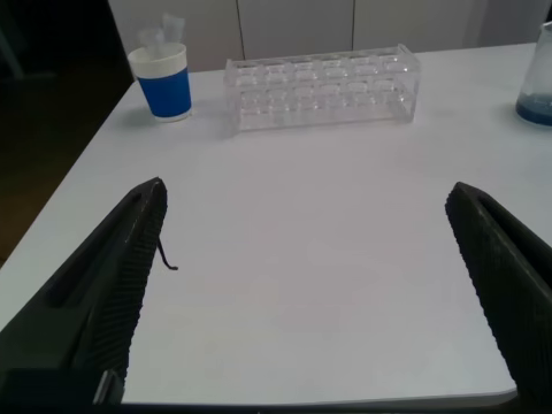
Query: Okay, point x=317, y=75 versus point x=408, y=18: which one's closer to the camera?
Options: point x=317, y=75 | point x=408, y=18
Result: point x=317, y=75
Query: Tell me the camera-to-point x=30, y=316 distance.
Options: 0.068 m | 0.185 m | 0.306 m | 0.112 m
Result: 0.068 m
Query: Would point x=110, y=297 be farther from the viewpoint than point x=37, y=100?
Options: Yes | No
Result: No
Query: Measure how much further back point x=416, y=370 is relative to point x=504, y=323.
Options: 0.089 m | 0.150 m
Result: 0.150 m
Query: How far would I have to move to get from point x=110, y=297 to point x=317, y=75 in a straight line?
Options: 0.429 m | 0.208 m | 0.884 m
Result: 0.429 m
